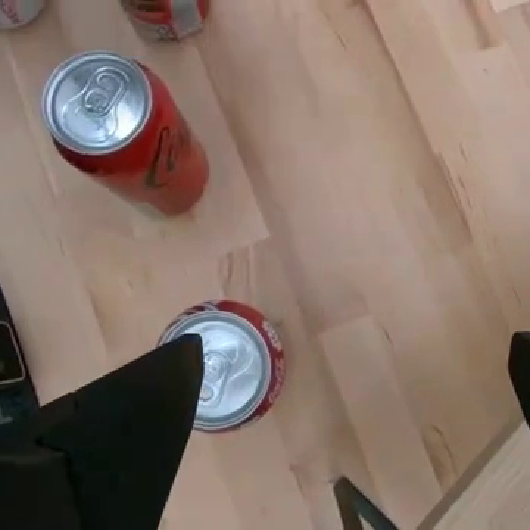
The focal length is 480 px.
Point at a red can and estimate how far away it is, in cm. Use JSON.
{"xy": [155, 21], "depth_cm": 34.5}
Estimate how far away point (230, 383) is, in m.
0.219
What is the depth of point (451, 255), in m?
0.354
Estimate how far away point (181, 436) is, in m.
0.093
